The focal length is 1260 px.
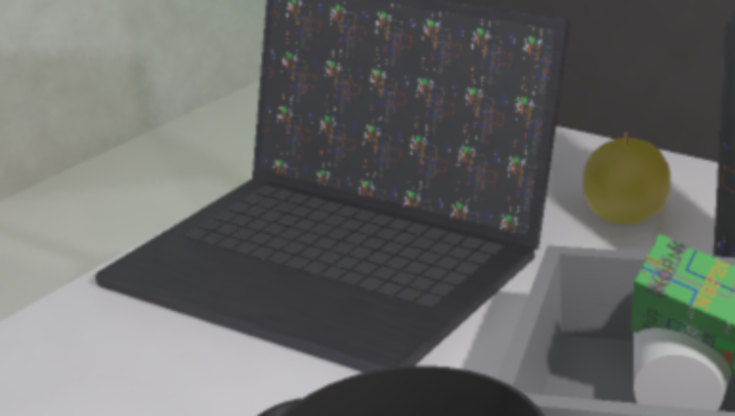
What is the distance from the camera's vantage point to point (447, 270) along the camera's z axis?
1.043 metres

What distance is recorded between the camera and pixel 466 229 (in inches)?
43.31

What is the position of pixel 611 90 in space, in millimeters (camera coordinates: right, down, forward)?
(255, -124, 1310)

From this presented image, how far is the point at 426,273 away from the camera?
1038mm

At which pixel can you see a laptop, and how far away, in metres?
(371,178), 1.154 metres

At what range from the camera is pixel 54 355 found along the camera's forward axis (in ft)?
3.304

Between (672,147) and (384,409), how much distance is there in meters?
0.618

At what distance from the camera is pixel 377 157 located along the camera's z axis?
3.766 feet

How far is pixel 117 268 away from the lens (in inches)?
43.27

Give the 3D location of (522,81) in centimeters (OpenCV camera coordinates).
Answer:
(12.9, -10.6, 105.3)

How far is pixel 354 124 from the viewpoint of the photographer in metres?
1.159

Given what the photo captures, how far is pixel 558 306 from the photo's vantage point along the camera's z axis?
930 mm
